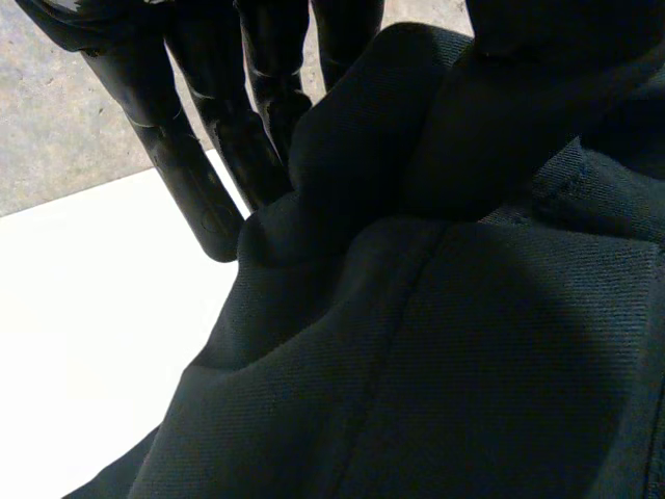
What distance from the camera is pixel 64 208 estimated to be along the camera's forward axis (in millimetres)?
571

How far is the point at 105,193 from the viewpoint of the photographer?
23.11 inches

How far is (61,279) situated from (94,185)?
23.5 cm

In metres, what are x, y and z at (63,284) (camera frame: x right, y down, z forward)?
(-0.283, 0.033, 0.425)

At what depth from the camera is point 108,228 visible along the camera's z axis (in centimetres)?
50.3

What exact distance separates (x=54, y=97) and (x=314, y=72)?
37.6 centimetres

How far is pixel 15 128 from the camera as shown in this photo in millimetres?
551

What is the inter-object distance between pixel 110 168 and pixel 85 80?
12.5 centimetres

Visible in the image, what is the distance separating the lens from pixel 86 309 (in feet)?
1.289

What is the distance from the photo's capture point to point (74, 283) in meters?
0.425

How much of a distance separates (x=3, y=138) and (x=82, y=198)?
0.119m

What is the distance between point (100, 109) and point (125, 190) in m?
0.120

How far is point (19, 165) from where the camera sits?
22.47 inches

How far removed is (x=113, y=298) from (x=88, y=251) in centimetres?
10.6

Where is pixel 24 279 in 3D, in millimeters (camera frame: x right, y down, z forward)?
(-336, 28, 439)

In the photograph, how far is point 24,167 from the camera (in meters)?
0.575

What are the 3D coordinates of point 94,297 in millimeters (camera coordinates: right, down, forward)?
(-239, 45, 405)

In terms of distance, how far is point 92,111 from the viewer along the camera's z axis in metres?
0.576
